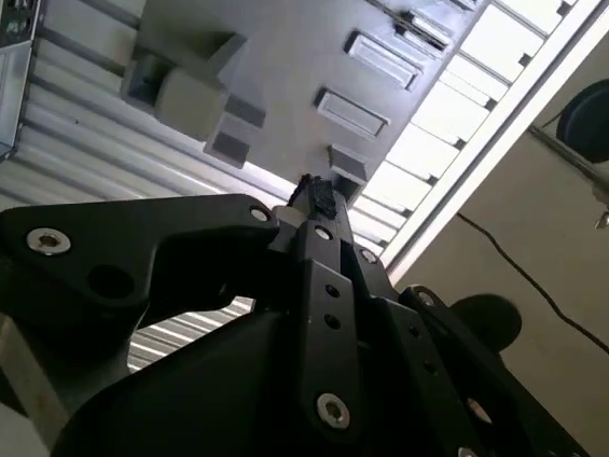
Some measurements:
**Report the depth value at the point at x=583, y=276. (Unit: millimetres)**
~1484 mm

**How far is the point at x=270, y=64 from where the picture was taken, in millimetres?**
~322 mm

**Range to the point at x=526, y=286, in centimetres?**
~150.5 cm

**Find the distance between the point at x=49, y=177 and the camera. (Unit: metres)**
~0.383 m

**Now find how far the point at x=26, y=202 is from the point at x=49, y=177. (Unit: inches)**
~1.5 in

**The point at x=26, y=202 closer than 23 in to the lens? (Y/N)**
Y

